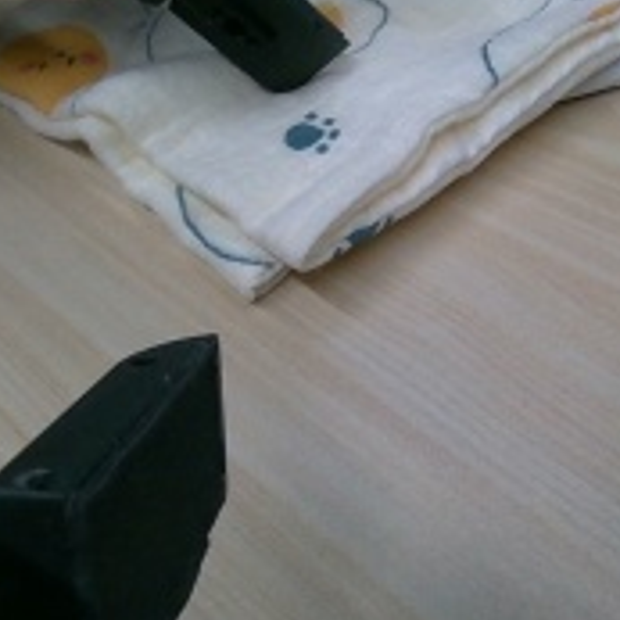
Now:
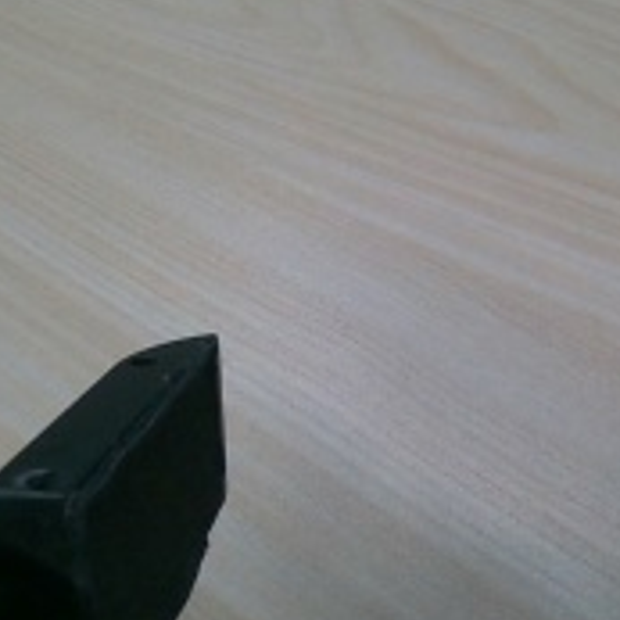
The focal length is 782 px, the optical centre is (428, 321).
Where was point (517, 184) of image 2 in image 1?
[578, 187]
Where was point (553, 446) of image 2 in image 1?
[608, 412]
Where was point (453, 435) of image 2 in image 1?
[520, 398]
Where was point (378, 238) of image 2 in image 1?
[453, 226]
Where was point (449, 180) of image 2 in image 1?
[517, 180]
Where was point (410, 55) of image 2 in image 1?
hidden
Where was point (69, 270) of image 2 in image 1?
[178, 237]
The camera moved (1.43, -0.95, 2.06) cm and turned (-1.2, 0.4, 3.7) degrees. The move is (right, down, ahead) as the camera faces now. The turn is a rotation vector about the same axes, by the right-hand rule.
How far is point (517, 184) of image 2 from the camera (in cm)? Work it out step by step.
Match in image 1: (578, 187)
Lens distortion: small
Corrected for the turn = (578, 187) rotated by (1.2, -0.4, -3.7) degrees = (563, 161)
Shift in x = 563 − 517 = 46 px
Pixels from centre = 563 − 428 = 135 px
Depth = (focal length × move right − pixels from centre × move ahead) ÷ shift = (782 × 1.43 − 135 × 2.06) ÷ 46 = (1118.26 − 278.1) ÷ 46 = 840.16 ÷ 46 = 18.3 cm
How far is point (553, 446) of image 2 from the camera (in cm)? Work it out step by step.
Match in image 1: (608, 412)
Lens distortion: small
Corrected for the turn = (608, 412) rotated by (1.2, -0.4, -3.7) degrees = (607, 384)
Shift in y = 384 − 446 = -62 px
Pixels from centre = 384 − 321 = 63 px
Depth = (focal length × move down − pixels from centre × move ahead) ÷ shift = (782 × (-0.95) − 63 × 2.06) ÷ (-62) = (-742.9 − 129.78) ÷ (-62) = -872.68 ÷ (-62) = 14.1 cm
